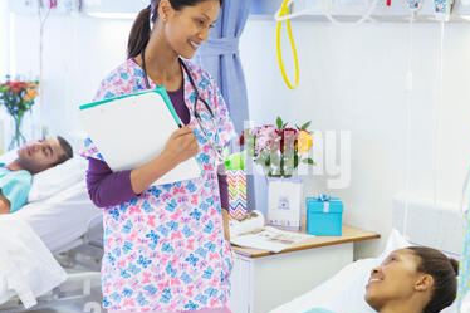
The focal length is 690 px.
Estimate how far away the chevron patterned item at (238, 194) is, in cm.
269.1
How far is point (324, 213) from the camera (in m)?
2.518
